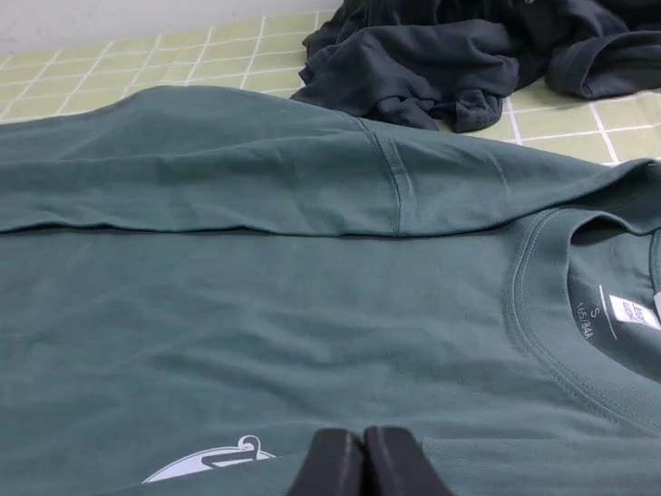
Report the depth value at the spot at (43, 433). In cm, please.
34.8
Does the spot at (538, 19) appear deeper in the image than the spot at (117, 409)? (Y/N)
Y
Which has the lower depth value, the spot at (594, 411) or the spot at (15, 250)?
spot at (594, 411)
Based on this photo, what's the distance between the spot at (117, 409) and the spot at (538, 19)? In cm, please.
38.5
Checking: how far is the spot at (31, 219) from my camera right now? In cm, please.
47.6
Judging from the image, how far is the spot at (25, 329) from the spot at (31, 219)? In cm, please.
9.2
how far apart the spot at (43, 433) and the spot at (15, 250)
In cm, please.
15.1
What's the depth to the spot at (25, 329)? In cm, please.
40.7
